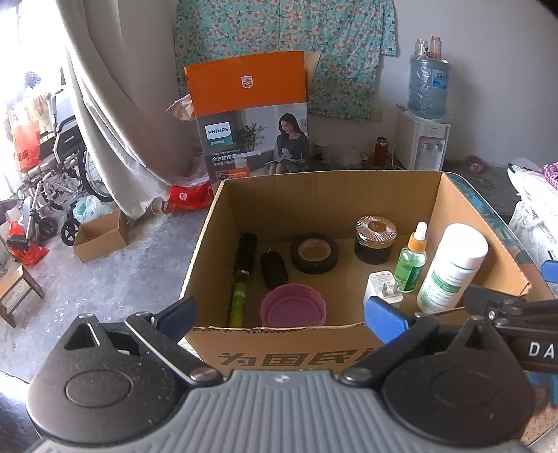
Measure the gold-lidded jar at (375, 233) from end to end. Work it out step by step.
Real span ≈ 6.8 cm
Opposite edges: (365, 262), (381, 216)
Span in pixels = √((381 − 365)² + (262 − 216)²) = 49 px
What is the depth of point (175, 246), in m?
1.14
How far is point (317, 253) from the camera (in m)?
0.35
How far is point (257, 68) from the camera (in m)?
0.79
